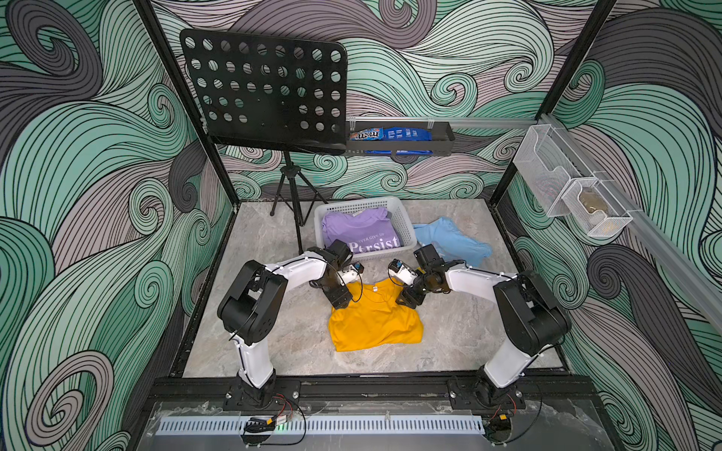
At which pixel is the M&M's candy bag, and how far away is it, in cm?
(367, 134), 93.1 cm
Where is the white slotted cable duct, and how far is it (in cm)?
(169, 426), 70.3 cm
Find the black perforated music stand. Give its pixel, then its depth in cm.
(288, 95), 69.3 cm
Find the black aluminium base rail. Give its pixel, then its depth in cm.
(166, 393), 75.6 cm
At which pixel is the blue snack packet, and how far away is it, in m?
(394, 133), 0.945 m
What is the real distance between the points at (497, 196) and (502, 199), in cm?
2.9
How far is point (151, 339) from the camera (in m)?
0.760
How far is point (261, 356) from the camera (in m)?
0.585
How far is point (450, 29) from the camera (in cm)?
78.2
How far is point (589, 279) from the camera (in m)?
0.791
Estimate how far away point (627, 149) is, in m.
0.674
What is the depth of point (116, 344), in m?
0.648
